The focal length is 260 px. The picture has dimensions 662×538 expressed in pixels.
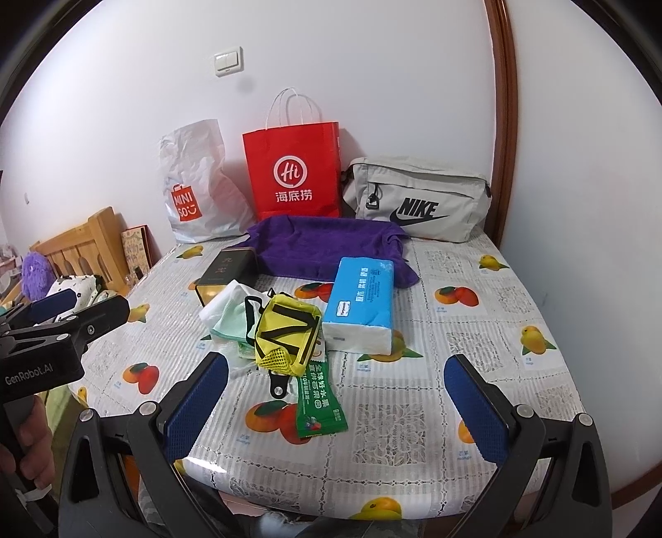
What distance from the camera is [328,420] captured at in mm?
257

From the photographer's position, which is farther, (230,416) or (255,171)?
(255,171)

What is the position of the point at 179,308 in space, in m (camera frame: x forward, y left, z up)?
(0.431, 0.310, -0.053)

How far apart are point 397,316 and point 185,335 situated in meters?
0.353

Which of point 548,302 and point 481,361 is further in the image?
point 548,302

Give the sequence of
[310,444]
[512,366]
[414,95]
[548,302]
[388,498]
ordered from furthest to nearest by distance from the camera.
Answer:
[414,95] → [548,302] → [512,366] → [310,444] → [388,498]

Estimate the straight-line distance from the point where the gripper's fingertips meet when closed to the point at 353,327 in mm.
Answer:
185

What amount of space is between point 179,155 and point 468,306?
2.329 feet

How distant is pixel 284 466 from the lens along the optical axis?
0.213 meters

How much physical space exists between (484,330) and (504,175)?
1.835ft

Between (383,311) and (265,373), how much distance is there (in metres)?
0.176

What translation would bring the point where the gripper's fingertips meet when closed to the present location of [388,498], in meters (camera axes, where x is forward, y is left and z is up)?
(0.050, -0.049, -0.177)

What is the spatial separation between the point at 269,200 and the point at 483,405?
2.197 ft

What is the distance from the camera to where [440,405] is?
0.261 metres

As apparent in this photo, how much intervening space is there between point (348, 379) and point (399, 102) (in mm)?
694

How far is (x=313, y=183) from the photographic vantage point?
608 millimetres

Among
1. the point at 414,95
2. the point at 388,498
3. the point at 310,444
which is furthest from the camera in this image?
the point at 414,95

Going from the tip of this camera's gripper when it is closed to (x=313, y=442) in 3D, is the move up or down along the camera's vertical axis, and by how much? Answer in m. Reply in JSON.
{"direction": "down", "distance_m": 0.139}

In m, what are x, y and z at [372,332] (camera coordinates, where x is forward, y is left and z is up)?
(0.312, -0.045, -0.064)

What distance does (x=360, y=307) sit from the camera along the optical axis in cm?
32.7

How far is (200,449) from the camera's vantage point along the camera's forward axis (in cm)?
21.8

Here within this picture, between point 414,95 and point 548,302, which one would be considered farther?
point 414,95

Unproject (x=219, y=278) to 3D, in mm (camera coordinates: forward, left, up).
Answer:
(394, 196, 5)

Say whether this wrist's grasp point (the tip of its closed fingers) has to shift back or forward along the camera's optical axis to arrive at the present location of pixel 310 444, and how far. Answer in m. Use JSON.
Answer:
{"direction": "forward", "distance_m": 0.106}

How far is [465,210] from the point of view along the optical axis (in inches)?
21.45

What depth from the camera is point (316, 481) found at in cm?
19.9

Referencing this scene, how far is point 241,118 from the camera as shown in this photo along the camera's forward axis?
60.5 cm
